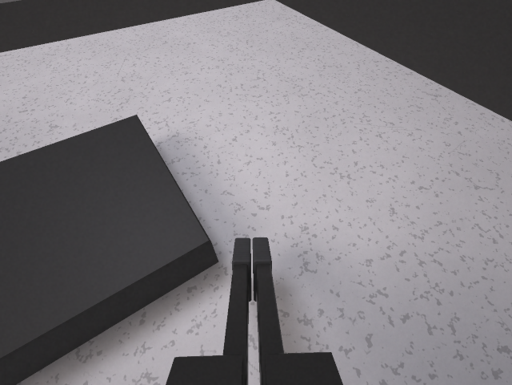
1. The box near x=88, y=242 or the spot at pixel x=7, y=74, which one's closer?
the box near x=88, y=242
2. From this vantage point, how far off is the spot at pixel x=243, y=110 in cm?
23.8 centimeters
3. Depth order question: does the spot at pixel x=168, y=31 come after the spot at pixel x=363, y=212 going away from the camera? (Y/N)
Y
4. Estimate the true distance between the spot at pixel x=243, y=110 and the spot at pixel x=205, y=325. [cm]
18.8 centimeters
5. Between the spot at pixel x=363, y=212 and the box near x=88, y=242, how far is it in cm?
16.4 centimeters
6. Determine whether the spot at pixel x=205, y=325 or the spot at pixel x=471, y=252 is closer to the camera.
the spot at pixel x=205, y=325
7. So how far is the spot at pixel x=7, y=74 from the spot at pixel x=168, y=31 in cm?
20.8 centimeters
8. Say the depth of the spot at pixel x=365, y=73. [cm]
27.7 centimeters
